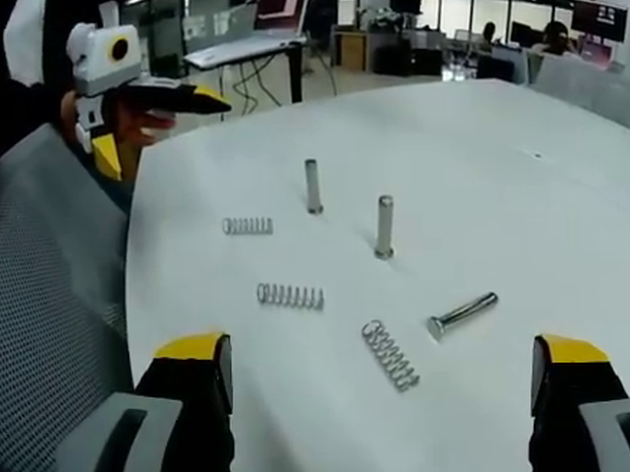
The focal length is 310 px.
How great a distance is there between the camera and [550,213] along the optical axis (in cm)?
27.7

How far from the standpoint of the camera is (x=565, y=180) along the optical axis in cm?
33.0

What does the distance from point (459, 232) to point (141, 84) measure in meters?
0.378

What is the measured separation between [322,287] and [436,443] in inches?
5.80

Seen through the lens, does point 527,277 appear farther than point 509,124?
No

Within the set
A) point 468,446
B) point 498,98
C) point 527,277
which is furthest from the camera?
point 498,98

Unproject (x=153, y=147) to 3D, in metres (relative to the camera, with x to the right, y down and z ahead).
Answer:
(-0.359, -0.178, 0.577)

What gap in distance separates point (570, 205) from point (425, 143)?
0.820ft

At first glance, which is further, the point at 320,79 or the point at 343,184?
the point at 320,79

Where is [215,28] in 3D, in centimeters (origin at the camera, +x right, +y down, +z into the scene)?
(-192.2, -347.2, 419.7)

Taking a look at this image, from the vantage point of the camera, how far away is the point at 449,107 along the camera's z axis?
2.034 ft

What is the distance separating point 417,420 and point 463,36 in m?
5.673

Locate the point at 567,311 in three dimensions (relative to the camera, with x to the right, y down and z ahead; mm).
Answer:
(198, 68, 179)

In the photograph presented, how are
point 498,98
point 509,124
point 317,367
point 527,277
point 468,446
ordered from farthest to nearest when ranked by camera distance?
point 498,98, point 509,124, point 527,277, point 317,367, point 468,446

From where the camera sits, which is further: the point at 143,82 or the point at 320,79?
the point at 320,79

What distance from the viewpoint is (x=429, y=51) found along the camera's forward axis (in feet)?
12.733

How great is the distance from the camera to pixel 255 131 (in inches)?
21.96

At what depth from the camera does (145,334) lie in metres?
0.218

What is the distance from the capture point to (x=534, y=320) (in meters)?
0.183

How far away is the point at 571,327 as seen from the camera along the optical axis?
16.7 centimetres

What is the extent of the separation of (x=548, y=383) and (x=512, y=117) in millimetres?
701

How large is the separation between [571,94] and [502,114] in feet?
1.737

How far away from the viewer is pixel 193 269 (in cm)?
27.5
